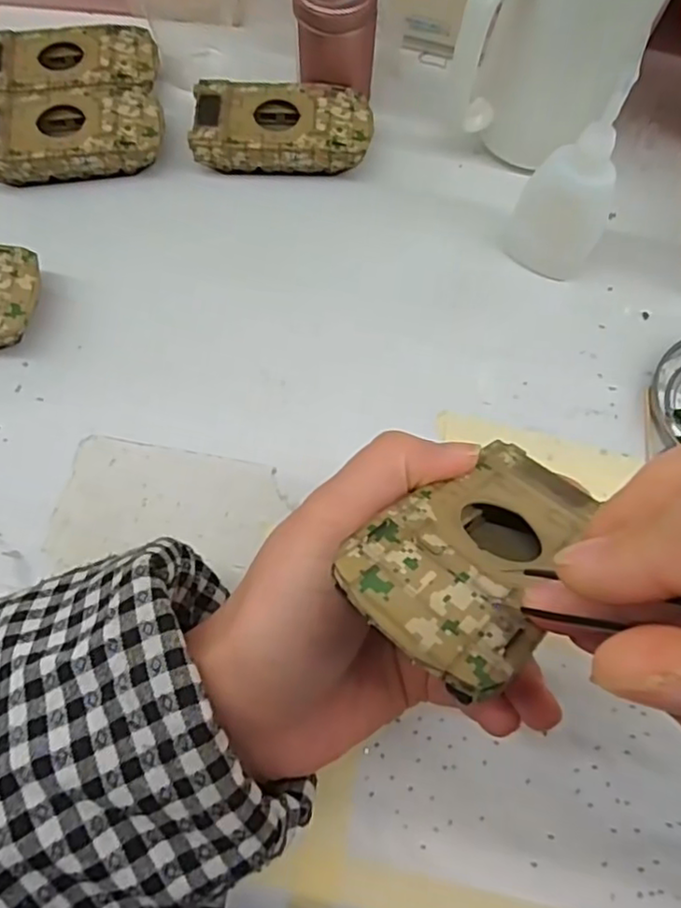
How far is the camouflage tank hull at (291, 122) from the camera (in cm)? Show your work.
Edges: (191, 127), (373, 134)
Physical size ≈ 10.3 cm
Size in the image = √((373 − 191)² + (134 − 127)²) = 182 px
Focal length ≈ 630 px
Depth = focal length × physical size ÷ size in the image = 630 × 10.3 ÷ 182 = 35.7 cm
